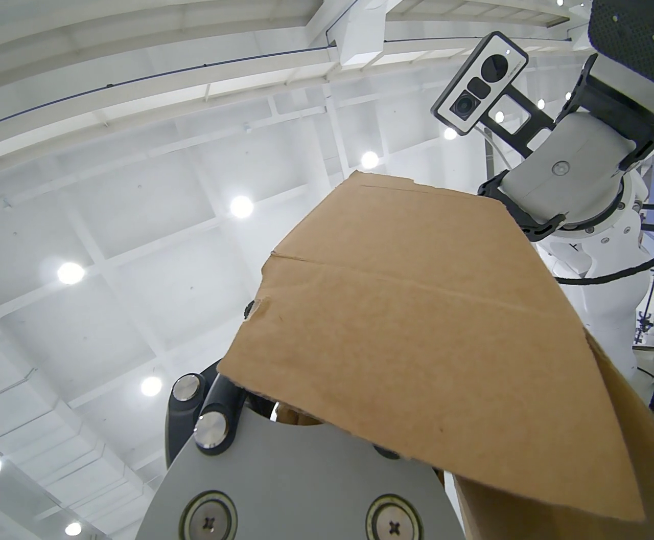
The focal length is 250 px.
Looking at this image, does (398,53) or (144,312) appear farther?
(144,312)

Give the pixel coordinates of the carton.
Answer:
[419, 347]

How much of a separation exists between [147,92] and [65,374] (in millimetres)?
4422

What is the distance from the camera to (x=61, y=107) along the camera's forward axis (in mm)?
2364

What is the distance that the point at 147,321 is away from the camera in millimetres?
3963

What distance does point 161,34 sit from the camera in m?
2.615

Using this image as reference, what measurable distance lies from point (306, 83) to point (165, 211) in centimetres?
270.2

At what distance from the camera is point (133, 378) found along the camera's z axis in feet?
13.703

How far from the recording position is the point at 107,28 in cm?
225.0

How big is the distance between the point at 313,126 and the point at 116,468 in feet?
20.972

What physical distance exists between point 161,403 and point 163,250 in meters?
2.830

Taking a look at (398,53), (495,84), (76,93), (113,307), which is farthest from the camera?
(113,307)

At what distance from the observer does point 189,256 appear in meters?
3.793

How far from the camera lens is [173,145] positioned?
10.695ft

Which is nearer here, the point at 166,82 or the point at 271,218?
the point at 166,82

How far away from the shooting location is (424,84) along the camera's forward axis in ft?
12.069

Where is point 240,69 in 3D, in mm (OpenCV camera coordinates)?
(-794, -2312, 2797)

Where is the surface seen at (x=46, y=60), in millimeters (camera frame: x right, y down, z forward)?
(-2670, -2136, 2249)
